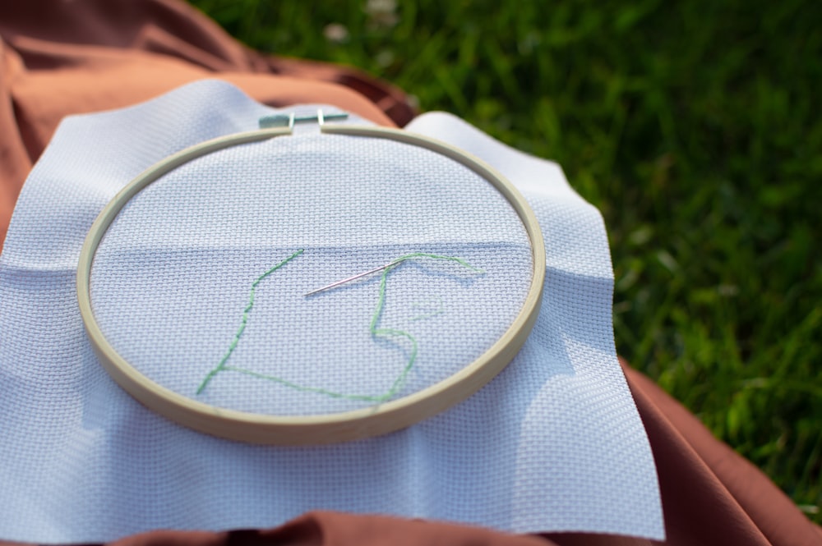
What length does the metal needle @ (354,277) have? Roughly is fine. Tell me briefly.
4cm, roughly.
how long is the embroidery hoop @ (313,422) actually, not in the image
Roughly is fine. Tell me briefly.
16cm or so.
